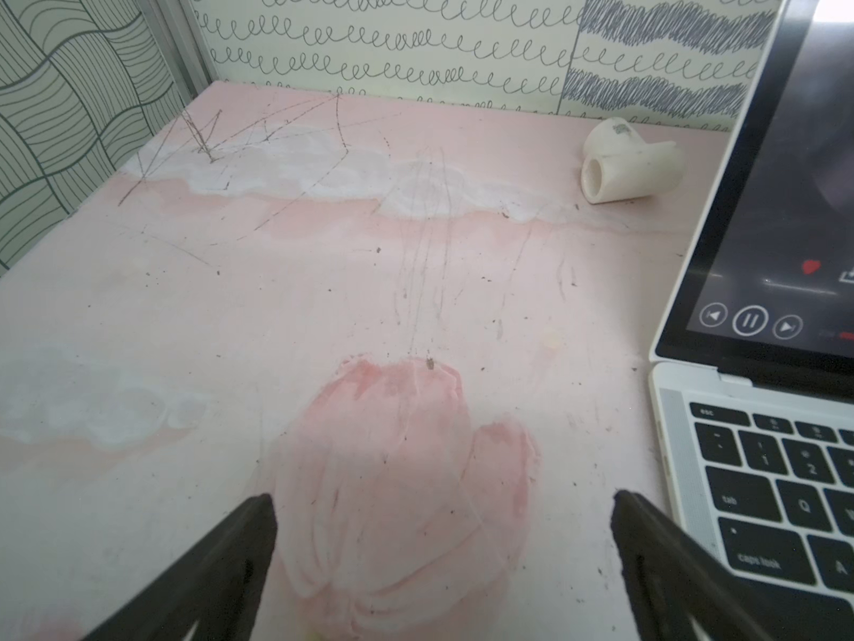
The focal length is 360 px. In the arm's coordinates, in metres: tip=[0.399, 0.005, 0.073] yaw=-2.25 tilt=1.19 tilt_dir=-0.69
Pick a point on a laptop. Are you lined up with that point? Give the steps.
Laptop: pixel (807, 375)
Spot straight below the gripper: (441, 558)
Offset right in the picture: about 0.183 m
Offset up in the picture: about 0.072 m
Picture right, in the arm's axes = (cos(yaw), sin(yaw)) = (cos(-2.25), sin(-2.25)) = (-0.628, -0.778)
Picture up, in the arm's axes = (-sin(yaw), cos(yaw)) = (0.778, -0.628)
Move = offset right * picture right + offset up * picture up = 0.183 * (-0.628, -0.778) + 0.072 * (0.778, -0.628) = (-0.059, -0.188) m
Target = tip + move = (0.399, 0.005) + (-0.059, -0.188) = (0.340, -0.183) m
Length of the move = sqrt((-0.059)^2 + (-0.188)^2) = 0.197 m
Lined up (within 0.02 m)? 0.197 >= 0.02, so no
